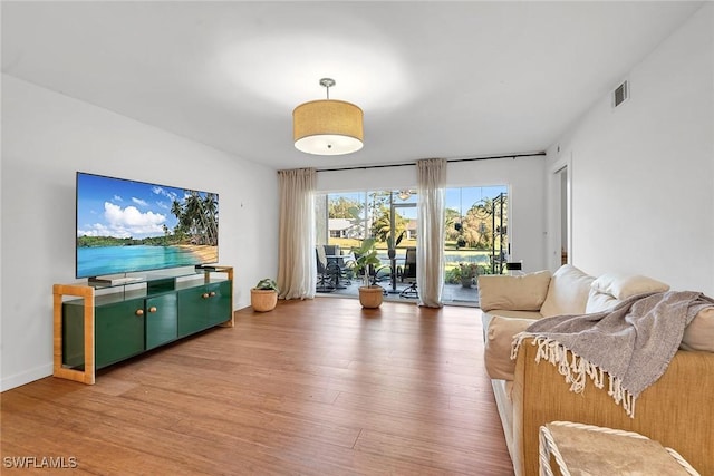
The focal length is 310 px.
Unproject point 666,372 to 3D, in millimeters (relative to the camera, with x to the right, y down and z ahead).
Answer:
(1091, 476, 1087)

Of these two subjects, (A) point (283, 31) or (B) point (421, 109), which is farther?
(B) point (421, 109)

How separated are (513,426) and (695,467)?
0.58m

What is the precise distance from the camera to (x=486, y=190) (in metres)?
5.07

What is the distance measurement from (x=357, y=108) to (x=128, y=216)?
2.43 meters

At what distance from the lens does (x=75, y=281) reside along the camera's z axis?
110 inches

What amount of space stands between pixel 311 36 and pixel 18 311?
119 inches

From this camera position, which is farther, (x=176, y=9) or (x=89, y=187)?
(x=89, y=187)

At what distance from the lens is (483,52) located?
2.06 metres

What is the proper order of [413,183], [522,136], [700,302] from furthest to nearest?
[413,183] > [522,136] > [700,302]

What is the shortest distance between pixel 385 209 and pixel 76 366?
4.53 meters

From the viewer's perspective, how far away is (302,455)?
164 centimetres

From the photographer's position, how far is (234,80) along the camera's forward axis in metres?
2.43

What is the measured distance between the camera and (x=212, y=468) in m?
1.54

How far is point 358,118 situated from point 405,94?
62 centimetres

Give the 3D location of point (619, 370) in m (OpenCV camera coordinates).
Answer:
(0.93, 0.47, 1.09)

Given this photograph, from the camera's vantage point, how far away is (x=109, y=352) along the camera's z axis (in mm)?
2561

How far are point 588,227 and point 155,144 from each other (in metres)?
4.72

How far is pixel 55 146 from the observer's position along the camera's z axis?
2.62 metres

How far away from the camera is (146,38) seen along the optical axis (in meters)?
1.91

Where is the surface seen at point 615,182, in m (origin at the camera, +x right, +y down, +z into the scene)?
(2.12, -0.46, 2.53)

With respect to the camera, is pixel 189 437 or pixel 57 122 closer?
pixel 189 437

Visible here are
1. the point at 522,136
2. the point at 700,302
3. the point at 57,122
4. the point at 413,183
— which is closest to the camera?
the point at 700,302
